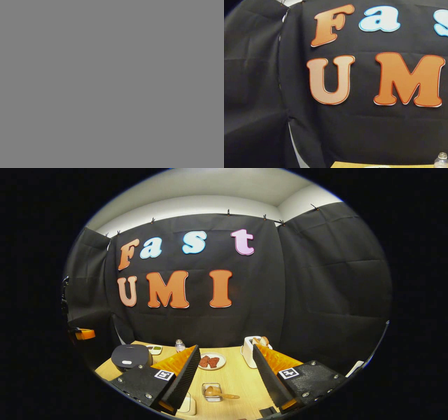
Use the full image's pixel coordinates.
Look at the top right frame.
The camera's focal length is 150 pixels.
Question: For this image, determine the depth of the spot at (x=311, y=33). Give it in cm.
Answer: 95.0 centimeters

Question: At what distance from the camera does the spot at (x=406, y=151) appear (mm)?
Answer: 653 millimeters

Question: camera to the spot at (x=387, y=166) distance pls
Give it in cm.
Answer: 63.1 centimeters

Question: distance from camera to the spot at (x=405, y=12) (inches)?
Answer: 27.9 inches

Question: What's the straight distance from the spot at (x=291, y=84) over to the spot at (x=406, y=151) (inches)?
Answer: 34.7 inches

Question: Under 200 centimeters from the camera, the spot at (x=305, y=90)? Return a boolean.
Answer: True

